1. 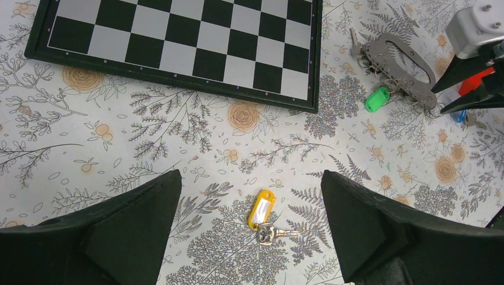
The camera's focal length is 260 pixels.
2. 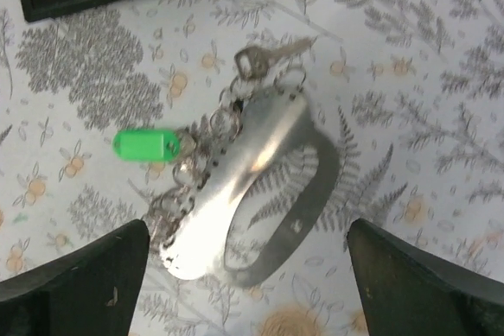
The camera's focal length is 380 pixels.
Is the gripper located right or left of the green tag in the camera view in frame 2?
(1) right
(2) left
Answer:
1
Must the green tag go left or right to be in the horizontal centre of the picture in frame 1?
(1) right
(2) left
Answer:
2
